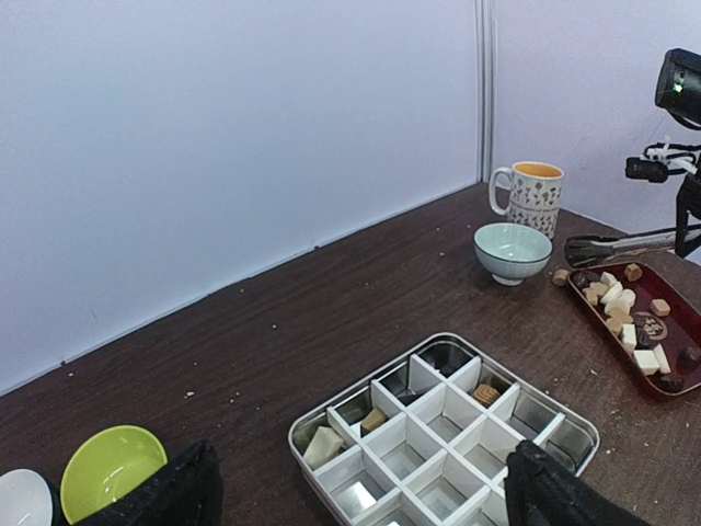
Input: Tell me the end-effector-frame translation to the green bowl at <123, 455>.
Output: Left 8.9 in, down 7.1 in and forward 4.3 in.
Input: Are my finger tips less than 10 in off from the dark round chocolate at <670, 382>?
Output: No.
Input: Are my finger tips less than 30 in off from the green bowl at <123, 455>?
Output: Yes.
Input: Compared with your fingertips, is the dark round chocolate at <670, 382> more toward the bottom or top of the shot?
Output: Top.
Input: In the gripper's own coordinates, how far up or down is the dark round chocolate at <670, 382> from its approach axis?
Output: Down 5.1 in.
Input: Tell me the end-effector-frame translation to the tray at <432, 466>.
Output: Right 2.0 in, down 5.4 in and forward 3.8 in.
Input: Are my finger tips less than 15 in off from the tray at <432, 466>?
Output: Yes.
